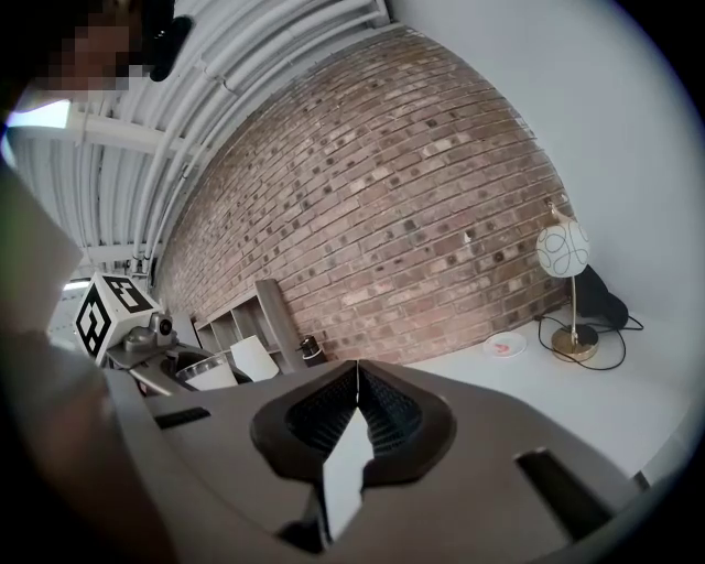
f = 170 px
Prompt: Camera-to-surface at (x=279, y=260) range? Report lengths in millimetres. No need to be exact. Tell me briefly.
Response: Somewhere near 782 millimetres.

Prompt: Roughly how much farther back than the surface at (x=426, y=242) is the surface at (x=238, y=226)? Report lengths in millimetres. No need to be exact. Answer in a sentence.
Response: I'd say 298 millimetres.

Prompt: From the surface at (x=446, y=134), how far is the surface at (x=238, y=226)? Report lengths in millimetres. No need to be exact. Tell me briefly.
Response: Around 1157 millimetres.

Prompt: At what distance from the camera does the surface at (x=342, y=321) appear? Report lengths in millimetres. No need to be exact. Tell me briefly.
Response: Somewhere near 711 millimetres.

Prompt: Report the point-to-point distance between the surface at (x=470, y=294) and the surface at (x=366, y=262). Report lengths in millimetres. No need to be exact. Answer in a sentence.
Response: My estimate is 410 millimetres.

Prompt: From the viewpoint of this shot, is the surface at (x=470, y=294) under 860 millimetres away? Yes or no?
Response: Yes

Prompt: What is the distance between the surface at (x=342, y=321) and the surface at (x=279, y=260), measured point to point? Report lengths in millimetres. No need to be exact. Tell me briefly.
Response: About 430 millimetres.

